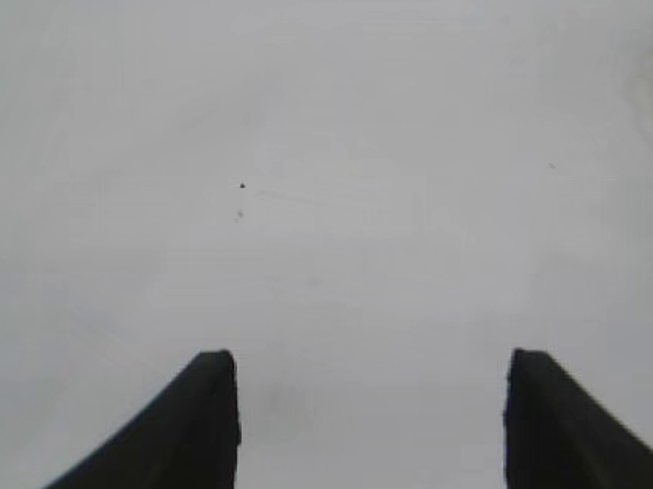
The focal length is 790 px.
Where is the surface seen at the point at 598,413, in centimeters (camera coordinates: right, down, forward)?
(3.4, 2.1, 9.9)

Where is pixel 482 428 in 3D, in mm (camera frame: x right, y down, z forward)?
(69, 82, 349)

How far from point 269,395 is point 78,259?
0.424ft

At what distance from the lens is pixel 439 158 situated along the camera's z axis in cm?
44.0

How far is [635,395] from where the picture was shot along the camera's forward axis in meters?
0.352

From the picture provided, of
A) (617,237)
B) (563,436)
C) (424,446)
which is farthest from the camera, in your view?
(617,237)

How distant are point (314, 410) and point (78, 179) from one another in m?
0.193

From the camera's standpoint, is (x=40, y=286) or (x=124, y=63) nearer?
(x=40, y=286)

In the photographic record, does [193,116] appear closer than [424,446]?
No

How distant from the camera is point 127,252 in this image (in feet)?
1.370

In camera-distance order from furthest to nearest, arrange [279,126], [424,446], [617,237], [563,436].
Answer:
[279,126], [617,237], [424,446], [563,436]

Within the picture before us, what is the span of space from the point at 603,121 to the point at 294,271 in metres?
0.200

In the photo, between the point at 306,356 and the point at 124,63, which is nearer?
the point at 306,356

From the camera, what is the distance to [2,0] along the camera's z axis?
544 millimetres

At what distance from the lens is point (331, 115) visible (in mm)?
464

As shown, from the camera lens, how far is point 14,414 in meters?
0.371

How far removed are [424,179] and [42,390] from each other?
0.219 m

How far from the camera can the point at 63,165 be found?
45.5cm

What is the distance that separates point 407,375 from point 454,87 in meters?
0.191

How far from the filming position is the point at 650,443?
33.8 centimetres

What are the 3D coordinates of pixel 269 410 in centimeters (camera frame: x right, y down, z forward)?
(-2.5, 7.5, 36.2)

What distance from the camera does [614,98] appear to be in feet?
1.498
